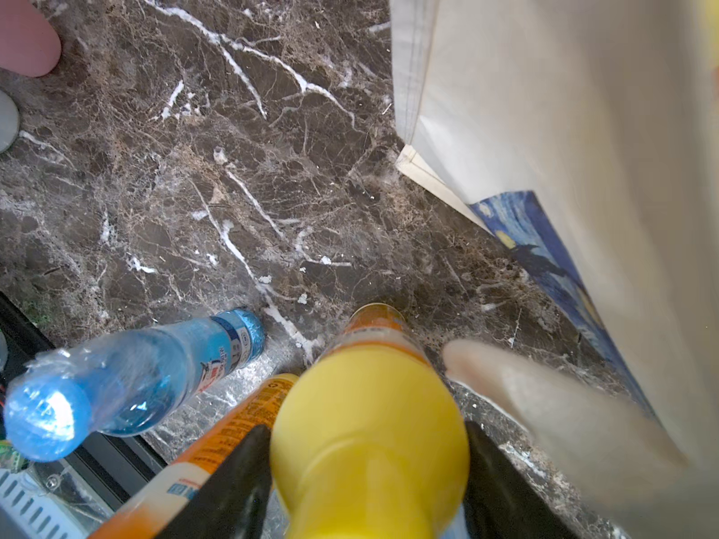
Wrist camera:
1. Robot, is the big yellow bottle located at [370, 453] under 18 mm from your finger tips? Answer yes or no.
no
